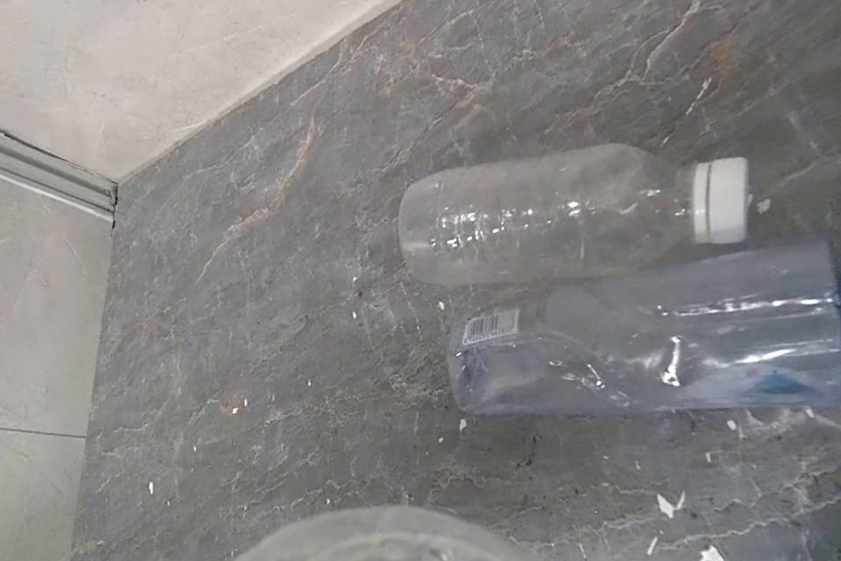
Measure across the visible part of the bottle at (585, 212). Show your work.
Real size: about 16.1 cm
Opposite edges: (399, 242), (746, 187)
Size in the image = sqrt((746 - 399)^2 + (242 - 187)^2) = 351 px
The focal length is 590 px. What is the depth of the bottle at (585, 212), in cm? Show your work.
Distance = focal length * real size / size in the image = 590 * 16.1 / 351 = 27.1 cm
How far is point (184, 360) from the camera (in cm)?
53.4
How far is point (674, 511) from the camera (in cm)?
25.6
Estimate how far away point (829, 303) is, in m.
0.191
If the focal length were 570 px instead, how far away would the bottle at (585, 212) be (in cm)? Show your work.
Distance = focal length * real size / size in the image = 570 * 16.1 / 351 = 26.1 cm
